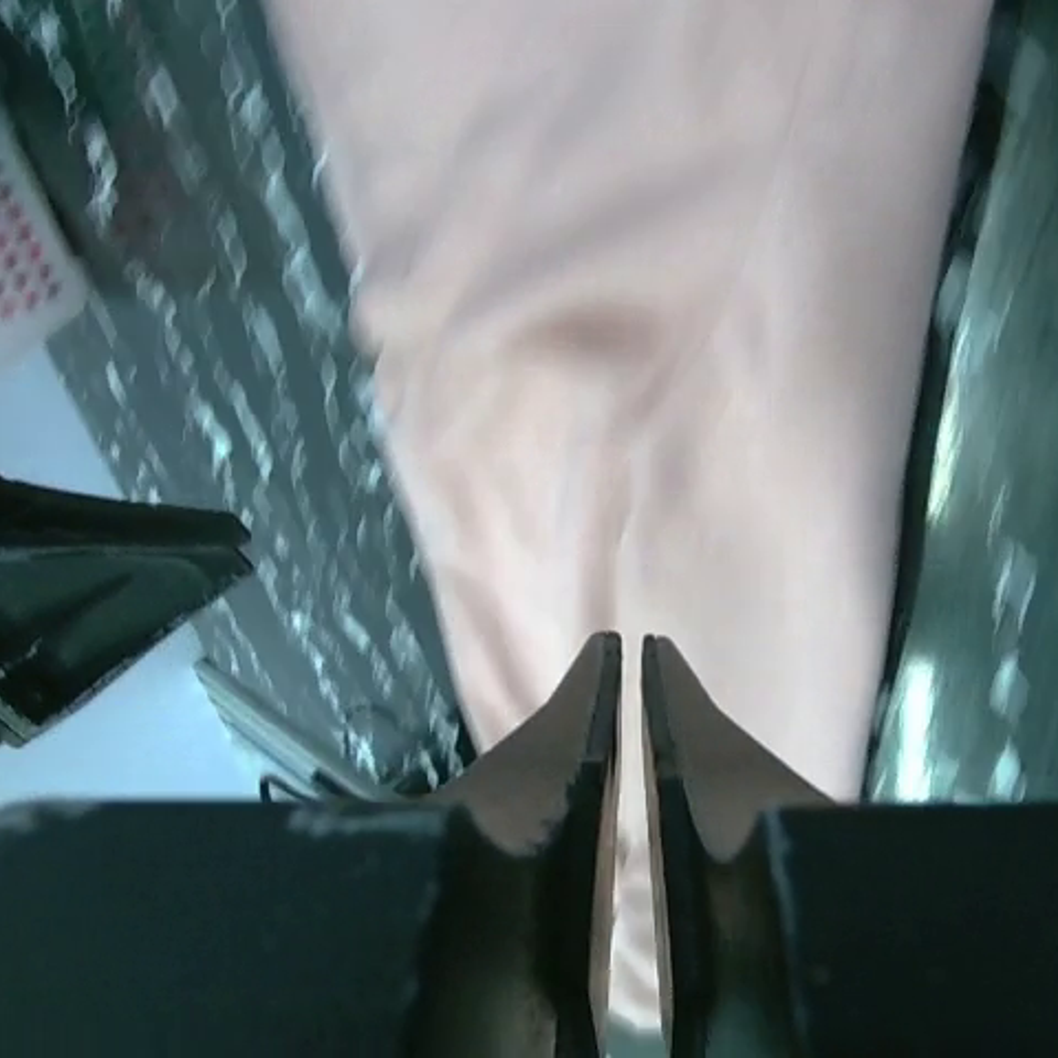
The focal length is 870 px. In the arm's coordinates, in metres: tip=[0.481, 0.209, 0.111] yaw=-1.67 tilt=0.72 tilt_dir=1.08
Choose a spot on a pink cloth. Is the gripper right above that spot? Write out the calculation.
Pink cloth: at (642, 225)
Spot straight below the gripper: (851, 463)
Offset right in the image ≈ -0.057 m
Offset up in the image ≈ 0.046 m
Image right, in the arm's axes = (cos(yaw), sin(yaw)) = (cos(-1.67), sin(-1.67)) = (-0.099, -0.995)
Image up, in the arm's axes = (-sin(yaw), cos(yaw)) = (0.995, -0.099)
Move = offset right × image right + offset up × image up = -0.057 × (-0.099, -0.995) + 0.046 × (0.995, -0.099) = (0.051, 0.052) m
Goal = tip + move = (0.481, 0.209) + (0.051, 0.052) = (0.532, 0.261) m
Length of the move = √(0.051² + 0.052²) = 0.073 m
Lined up (within 0.02 m)? 0.073 ≥ 0.02, so no
